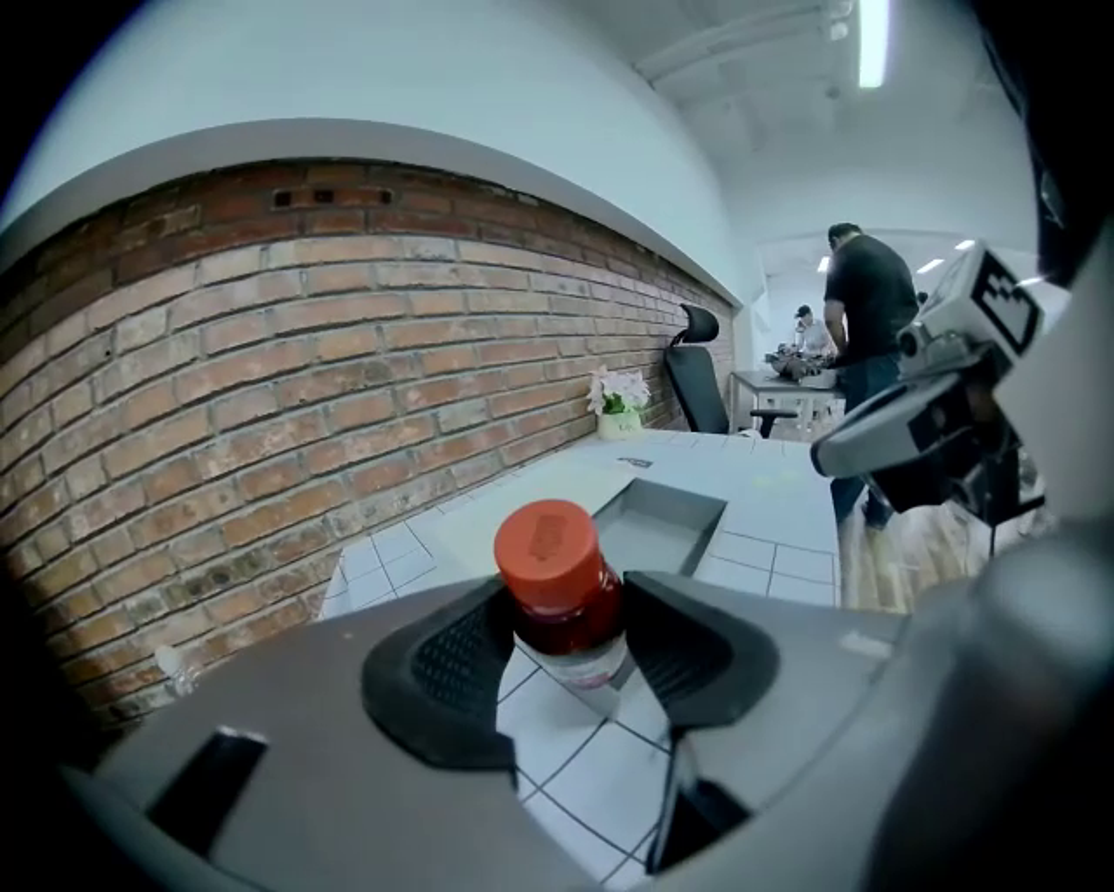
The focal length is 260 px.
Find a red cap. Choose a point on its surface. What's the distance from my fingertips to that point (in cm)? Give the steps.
Where the fingertips would meet: pixel (579, 565), depth ≈ 11.0 cm
Red cap: pixel (547, 546), depth ≈ 6.7 cm
Ahead = object depth - fingertip depth = 6.7 - 11.0 = -4.3 cm
Right of the fingertips ≈ -1.2 cm
Down from the fingertips ≈ -2.7 cm
Total distance = √(ahead² + right² + down²) = √((-4.3)² + (-1.2)² + (-2.7)²) = 5.2 cm
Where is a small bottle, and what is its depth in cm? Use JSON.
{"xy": [566, 593], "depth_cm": 6.4}
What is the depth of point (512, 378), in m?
0.598
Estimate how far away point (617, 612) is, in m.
0.082
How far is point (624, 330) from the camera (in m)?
0.901
